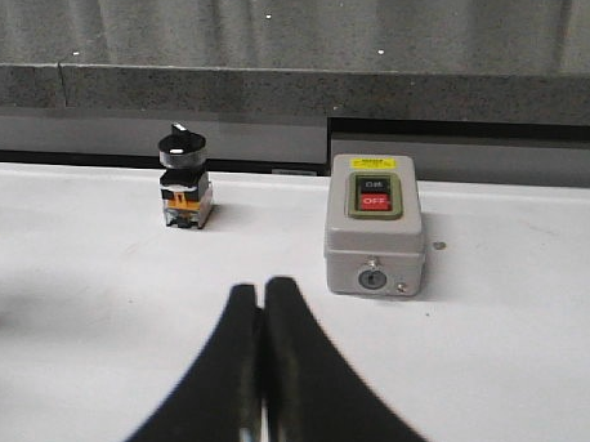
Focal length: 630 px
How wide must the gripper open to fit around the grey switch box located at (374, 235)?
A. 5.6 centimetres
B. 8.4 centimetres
A. 5.6 centimetres
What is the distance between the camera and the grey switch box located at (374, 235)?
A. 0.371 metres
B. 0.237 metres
A. 0.371 metres
